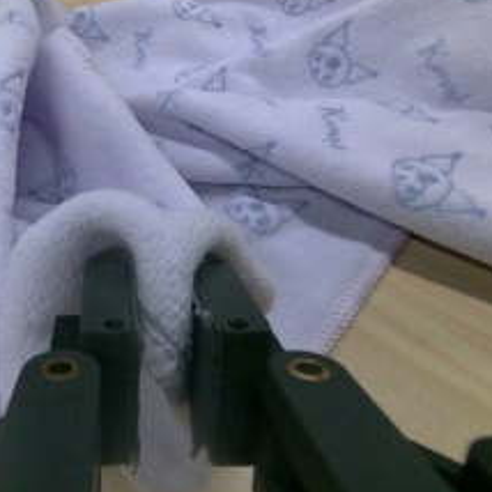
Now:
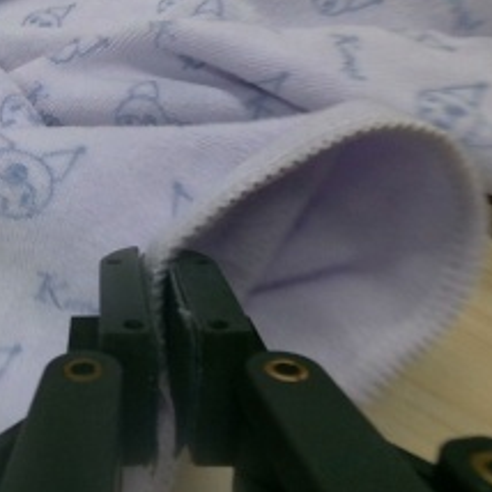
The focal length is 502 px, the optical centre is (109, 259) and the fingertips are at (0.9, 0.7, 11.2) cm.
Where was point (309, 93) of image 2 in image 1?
[293, 159]
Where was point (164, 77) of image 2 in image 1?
[169, 138]
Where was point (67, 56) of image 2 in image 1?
[91, 113]
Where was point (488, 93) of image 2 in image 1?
[463, 162]
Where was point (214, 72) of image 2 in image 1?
[213, 137]
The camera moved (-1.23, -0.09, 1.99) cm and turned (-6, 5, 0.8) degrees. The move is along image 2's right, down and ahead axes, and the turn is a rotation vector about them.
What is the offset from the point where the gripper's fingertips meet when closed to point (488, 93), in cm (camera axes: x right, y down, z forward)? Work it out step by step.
Match in image 1: (463, 162)
Lens distortion: small
With the camera's turn undone = (463, 162) rotated by (6, -5, -0.8) degrees = (407, 109)
Parallax in x = 407 - 488 = -81 px
Pixels from centre = 407 - 109 = 298 px
Depth = (focal length × move right - pixels from centre × move ahead) / parallax = (502 × (-1.23) - 298 × 1.99) / (-81) = (-617.46 - 593.02) / (-81) = -1210.48 / (-81) = 14.9 cm
Right of the camera ≈ 11.4 cm
Down from the camera ≈ -5.0 cm
From the fingertips = (right, down, depth) - fingertips = (11.4, -5.0, 14.9) - (0.9, 0.7, 11.2) = (10.5, -5.7, 3.7) cm
If I closed now, would that point be between the fingertips? no
